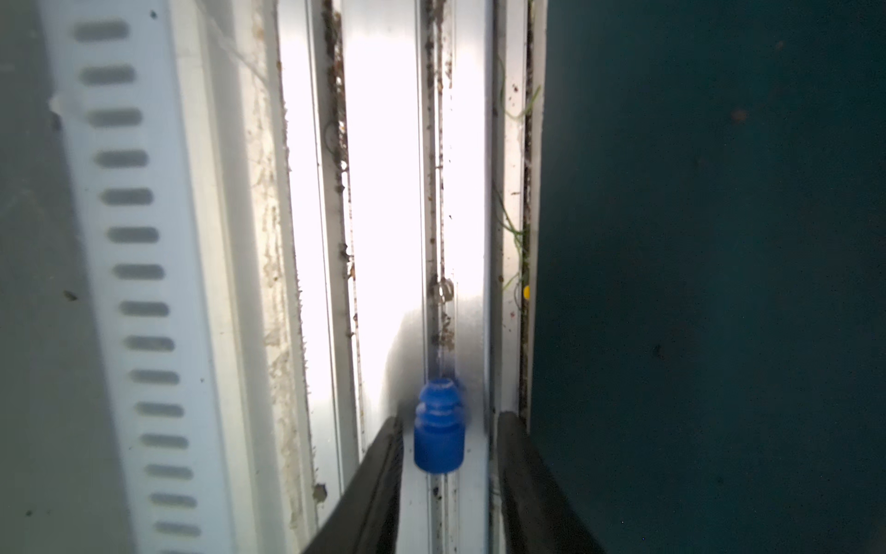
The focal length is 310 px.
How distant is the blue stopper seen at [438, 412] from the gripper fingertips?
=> approx 1.4 centimeters
